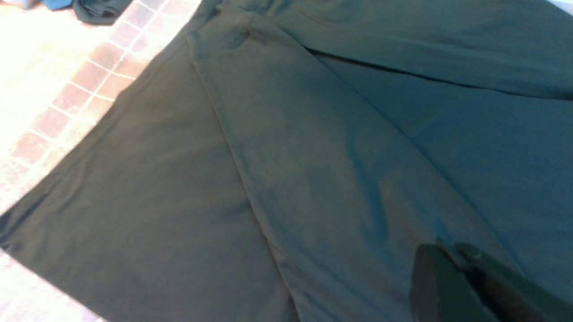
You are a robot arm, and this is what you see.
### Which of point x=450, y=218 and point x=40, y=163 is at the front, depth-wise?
point x=450, y=218

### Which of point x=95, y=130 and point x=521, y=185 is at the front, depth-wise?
point x=521, y=185

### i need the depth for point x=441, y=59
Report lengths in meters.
about 0.494 metres

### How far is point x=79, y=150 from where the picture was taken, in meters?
about 0.490 metres

